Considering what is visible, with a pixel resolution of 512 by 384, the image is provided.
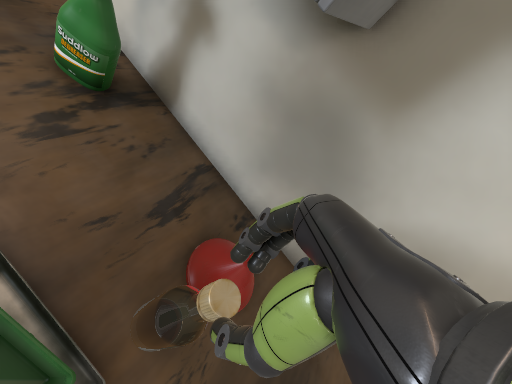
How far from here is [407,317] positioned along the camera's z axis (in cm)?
6.5

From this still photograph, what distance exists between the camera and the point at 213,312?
0.184 meters

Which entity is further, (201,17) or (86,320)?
(201,17)

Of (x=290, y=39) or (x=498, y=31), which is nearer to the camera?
(x=498, y=31)

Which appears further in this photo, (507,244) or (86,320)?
(507,244)

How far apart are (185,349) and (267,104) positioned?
0.350 m

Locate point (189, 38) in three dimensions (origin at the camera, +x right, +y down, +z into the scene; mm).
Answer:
(-107, -246, 408)

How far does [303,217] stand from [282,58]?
29.3 centimetres

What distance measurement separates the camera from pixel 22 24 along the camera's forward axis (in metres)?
0.391

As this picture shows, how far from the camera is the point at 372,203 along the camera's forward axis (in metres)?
0.365

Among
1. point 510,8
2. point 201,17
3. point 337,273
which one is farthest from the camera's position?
point 201,17

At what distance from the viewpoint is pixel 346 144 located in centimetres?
35.0

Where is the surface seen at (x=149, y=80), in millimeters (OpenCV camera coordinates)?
(-206, -216, 493)

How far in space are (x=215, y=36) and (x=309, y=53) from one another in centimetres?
15.3

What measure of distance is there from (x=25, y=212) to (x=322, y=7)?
0.351 m

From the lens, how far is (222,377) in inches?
12.74

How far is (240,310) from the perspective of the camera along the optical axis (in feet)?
1.228

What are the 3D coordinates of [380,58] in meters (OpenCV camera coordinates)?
(0.142, -0.152, 0.290)

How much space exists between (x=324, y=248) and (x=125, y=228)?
0.312 m

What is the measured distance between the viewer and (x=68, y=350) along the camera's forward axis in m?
0.249

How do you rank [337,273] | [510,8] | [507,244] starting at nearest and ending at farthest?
[337,273] → [510,8] → [507,244]

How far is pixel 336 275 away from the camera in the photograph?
8.8cm

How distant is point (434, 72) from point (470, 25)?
4.5cm
